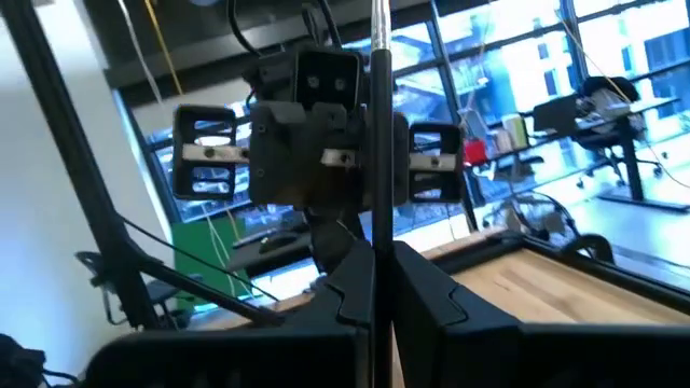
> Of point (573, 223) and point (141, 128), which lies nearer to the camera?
point (573, 223)
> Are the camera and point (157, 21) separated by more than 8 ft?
Yes
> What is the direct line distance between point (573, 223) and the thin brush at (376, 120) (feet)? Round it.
8
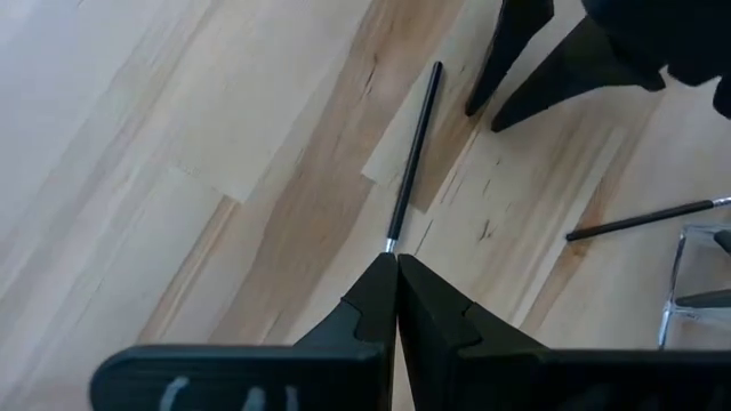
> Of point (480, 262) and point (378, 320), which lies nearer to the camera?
point (378, 320)
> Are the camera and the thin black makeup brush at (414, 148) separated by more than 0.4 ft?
Yes
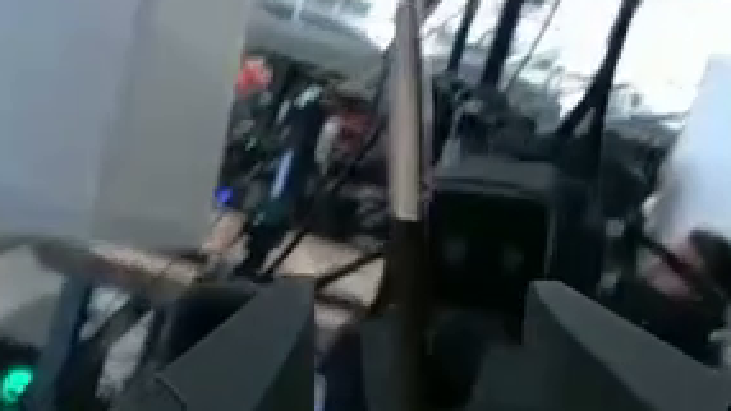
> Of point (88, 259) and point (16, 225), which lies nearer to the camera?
point (16, 225)
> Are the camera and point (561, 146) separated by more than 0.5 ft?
Yes
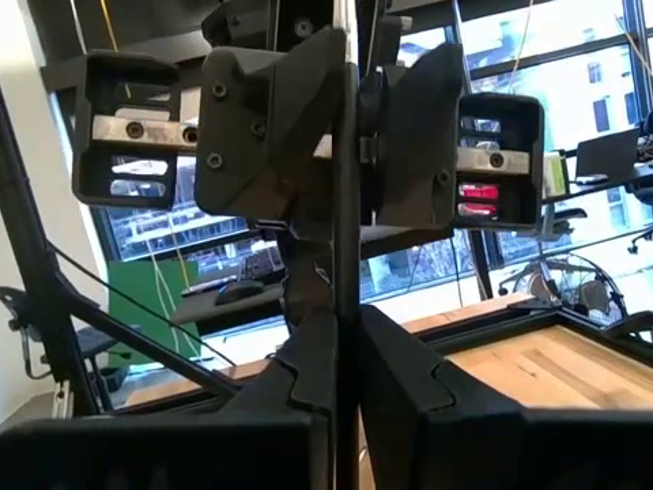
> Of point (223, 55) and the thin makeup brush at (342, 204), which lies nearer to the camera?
thin makeup brush at (342, 204)
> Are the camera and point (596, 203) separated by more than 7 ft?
Yes
